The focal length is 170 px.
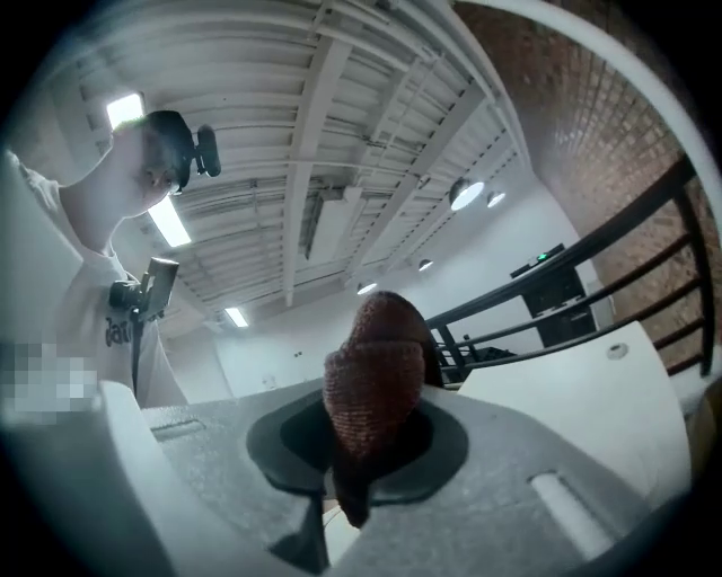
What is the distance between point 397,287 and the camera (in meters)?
6.490

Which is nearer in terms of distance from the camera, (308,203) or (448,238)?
(308,203)

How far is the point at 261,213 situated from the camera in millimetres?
1896

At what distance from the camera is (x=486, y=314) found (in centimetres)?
490.7

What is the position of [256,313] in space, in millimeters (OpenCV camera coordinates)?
(-2848, 599, 4126)

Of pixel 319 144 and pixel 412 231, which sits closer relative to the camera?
pixel 319 144

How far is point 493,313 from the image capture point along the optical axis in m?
4.702

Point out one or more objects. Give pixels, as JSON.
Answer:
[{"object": "cloth", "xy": [371, 390]}]

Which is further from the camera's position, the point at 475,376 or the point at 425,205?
the point at 425,205

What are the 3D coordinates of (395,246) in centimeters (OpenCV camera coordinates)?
(106.1, -148.7, 543.8)

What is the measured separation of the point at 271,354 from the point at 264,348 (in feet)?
0.747

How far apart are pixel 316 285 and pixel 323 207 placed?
334.2 cm

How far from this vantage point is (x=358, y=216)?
2.486m

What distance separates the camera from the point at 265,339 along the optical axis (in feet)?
13.206

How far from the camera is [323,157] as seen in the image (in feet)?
5.300

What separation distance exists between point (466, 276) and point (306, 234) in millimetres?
5374

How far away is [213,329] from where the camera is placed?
10.178ft

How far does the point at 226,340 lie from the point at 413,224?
586.4 cm
